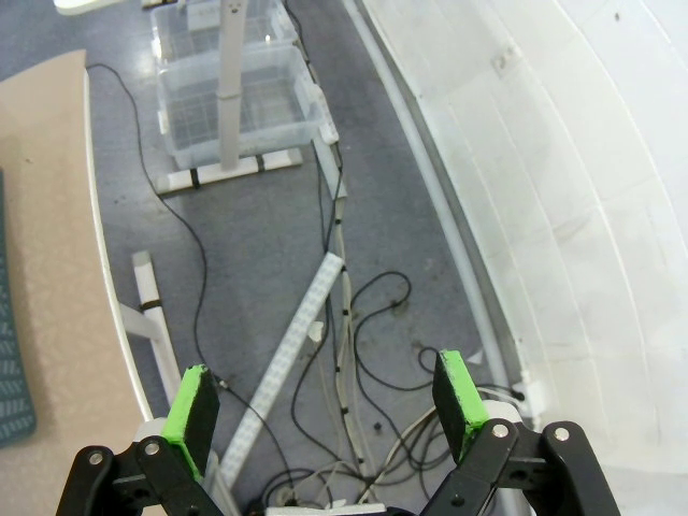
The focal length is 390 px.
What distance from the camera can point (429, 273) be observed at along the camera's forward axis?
53.05 inches

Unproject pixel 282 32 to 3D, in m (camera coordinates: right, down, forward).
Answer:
(-0.238, -0.910, 1.306)

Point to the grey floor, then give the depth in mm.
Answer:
(238, 226), 1229 mm

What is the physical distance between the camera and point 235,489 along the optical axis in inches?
40.68

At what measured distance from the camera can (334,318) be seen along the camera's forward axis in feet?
4.042

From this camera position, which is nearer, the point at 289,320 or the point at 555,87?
the point at 555,87

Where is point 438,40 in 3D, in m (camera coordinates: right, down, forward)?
(0.333, -0.811, 1.196)

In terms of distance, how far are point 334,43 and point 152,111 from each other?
81.8 cm

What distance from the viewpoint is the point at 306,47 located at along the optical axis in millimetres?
1465

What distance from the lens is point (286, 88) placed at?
139.4cm

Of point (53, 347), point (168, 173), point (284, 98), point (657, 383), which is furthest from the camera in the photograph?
point (284, 98)

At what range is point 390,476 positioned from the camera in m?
1.149

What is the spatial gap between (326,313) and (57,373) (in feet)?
3.220

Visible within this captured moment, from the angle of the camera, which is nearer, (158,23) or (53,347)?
(53,347)

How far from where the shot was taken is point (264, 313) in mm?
1187

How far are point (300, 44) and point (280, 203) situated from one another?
0.751 m

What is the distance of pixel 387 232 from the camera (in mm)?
1346

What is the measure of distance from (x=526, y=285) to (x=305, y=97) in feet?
3.258
